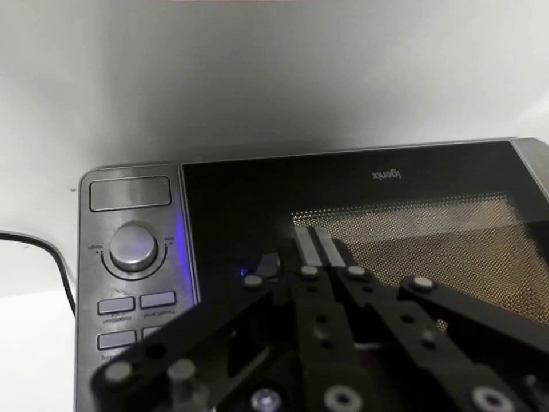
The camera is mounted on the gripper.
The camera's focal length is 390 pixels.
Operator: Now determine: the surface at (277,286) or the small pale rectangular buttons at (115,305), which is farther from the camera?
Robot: The small pale rectangular buttons at (115,305).
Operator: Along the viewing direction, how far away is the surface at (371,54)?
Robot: Approximately 10.9 inches.
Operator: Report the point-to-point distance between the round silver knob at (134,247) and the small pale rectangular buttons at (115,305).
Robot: Approximately 1.6 inches.
